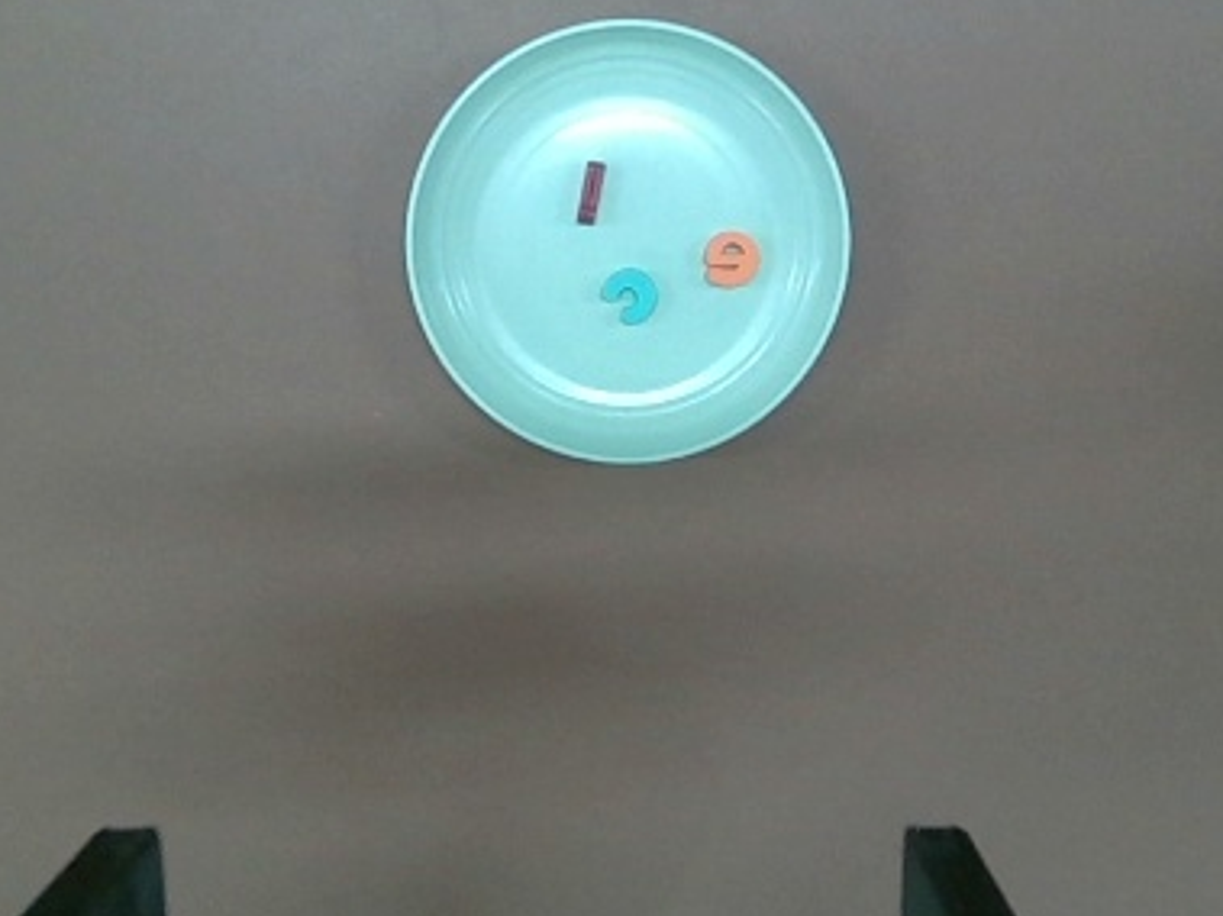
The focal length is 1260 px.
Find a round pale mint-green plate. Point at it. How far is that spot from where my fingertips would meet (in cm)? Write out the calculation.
Where the fingertips would meet: at (538, 854), depth ≈ 16.4 cm
Round pale mint-green plate: at (711, 149), depth ≈ 57.0 cm
Forward = object depth − fingertip depth = 57.0 − 16.4 = 40.6 cm
Right of the fingertips ≈ 5.3 cm
Down from the fingertips ≈ -16.8 cm
Total distance = √(forward² + right² + down²) = √(40.6² + 5.3² + (-16.8)²) = 44.3 cm
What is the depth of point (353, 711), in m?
0.615
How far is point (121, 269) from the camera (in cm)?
57.1
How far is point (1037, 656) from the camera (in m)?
0.630
